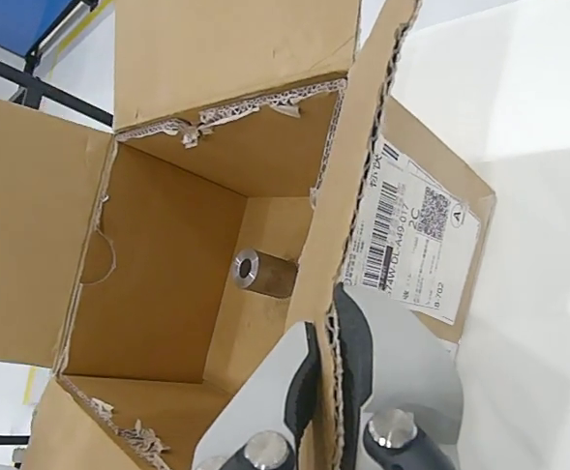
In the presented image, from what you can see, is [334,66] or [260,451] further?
[334,66]

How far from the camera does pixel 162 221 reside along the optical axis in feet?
1.55

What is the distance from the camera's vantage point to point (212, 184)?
0.50 metres

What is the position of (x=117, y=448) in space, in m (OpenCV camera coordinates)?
(-0.104, 0.132, 0.283)

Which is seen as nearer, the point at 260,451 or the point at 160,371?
the point at 260,451

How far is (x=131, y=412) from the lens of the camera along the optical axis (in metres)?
0.36

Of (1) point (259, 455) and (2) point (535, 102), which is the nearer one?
(1) point (259, 455)

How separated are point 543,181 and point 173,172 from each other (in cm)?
33.1

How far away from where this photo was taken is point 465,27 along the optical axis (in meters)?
0.40

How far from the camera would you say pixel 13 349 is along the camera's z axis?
1.401 feet

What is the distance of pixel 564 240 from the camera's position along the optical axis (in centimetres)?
28.3

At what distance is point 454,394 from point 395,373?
0.040 ft

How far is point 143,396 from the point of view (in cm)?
41.2

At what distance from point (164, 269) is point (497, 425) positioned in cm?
33.5

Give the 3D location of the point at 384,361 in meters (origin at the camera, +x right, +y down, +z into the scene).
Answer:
(0.019, 0.027, 0.093)

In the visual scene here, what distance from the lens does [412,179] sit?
9.78 inches

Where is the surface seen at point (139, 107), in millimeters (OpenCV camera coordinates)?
(-117, -96, 401)

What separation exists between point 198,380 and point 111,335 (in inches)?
4.02

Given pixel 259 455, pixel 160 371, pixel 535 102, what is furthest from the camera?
pixel 160 371

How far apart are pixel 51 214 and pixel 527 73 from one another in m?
0.41

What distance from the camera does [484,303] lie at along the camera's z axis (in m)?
0.31

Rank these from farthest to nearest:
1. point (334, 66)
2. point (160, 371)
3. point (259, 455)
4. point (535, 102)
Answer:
point (160, 371), point (535, 102), point (334, 66), point (259, 455)

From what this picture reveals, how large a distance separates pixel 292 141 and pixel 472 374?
0.658 feet
